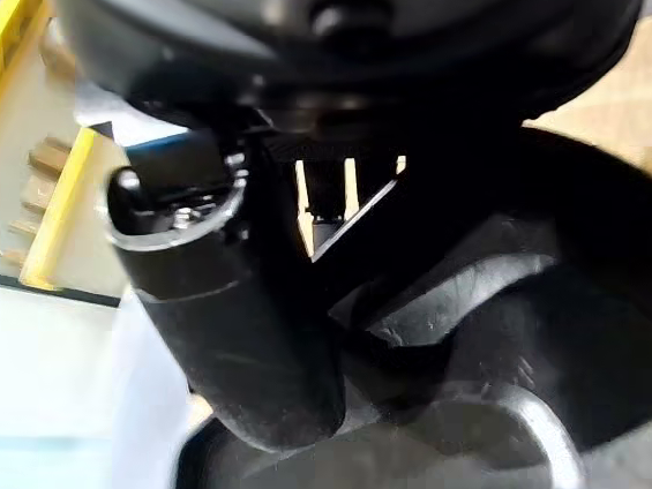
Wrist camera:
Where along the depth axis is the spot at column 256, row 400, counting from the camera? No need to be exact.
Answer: 65 mm
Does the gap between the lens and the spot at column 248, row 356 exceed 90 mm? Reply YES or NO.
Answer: NO
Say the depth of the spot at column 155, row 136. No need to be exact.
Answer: 53 mm
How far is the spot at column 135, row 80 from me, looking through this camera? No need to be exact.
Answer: 50 mm
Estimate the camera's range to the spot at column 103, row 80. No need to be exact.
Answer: 53 mm
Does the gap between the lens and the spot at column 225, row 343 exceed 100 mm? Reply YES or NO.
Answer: NO
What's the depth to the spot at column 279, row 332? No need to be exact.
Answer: 62 mm
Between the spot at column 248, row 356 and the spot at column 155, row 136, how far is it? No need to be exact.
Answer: 40 mm
